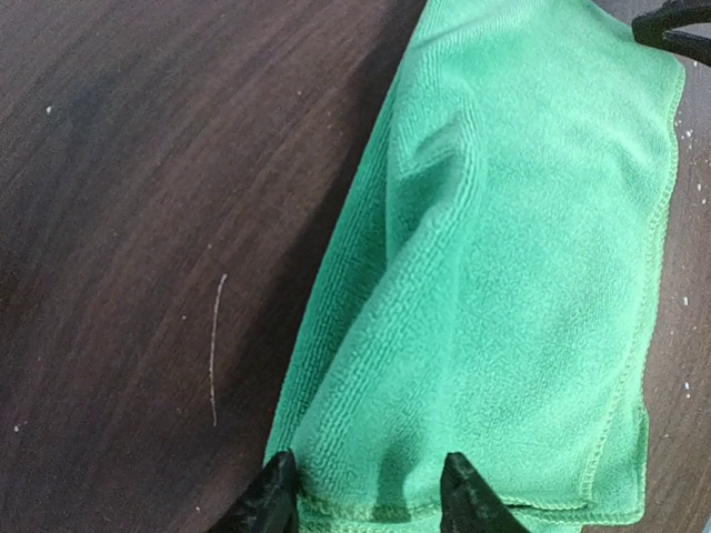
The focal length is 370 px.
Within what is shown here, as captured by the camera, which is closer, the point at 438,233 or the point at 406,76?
the point at 438,233

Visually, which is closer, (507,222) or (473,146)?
(473,146)

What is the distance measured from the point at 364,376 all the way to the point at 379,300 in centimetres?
2.0

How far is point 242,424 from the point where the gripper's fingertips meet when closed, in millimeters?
53

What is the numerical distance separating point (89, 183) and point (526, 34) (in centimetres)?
20.2

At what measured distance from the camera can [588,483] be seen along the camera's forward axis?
11.7 centimetres

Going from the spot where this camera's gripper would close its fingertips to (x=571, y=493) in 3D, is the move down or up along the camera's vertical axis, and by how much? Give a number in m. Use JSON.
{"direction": "down", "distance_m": 0.032}

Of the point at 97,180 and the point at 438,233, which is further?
the point at 97,180

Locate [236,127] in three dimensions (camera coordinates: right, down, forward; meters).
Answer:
(-0.050, -0.059, 0.132)

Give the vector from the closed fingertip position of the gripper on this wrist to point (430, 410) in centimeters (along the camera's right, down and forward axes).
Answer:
(1.7, -1.5, 0.7)

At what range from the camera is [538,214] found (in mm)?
131

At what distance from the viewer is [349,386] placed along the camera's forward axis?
0.291 feet

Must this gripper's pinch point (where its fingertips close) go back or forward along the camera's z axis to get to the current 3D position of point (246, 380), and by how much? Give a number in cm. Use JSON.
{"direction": "forward", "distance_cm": 3.0}

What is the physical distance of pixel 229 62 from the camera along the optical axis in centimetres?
13.4

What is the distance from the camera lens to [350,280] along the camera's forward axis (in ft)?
0.40

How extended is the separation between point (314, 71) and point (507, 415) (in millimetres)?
154

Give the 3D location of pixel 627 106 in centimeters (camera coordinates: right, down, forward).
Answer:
(13.5, -8.8, 14.6)

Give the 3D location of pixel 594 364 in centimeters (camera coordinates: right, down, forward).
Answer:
(9.2, 3.5, 12.8)

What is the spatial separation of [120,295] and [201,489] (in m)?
0.08

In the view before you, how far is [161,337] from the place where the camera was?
0.12 m

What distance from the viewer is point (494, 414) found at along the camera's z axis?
0.12m

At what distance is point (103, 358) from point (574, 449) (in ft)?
0.61

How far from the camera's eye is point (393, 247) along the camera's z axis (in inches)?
4.47

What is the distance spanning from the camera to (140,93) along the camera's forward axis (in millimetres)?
127

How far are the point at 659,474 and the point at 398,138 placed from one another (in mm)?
227
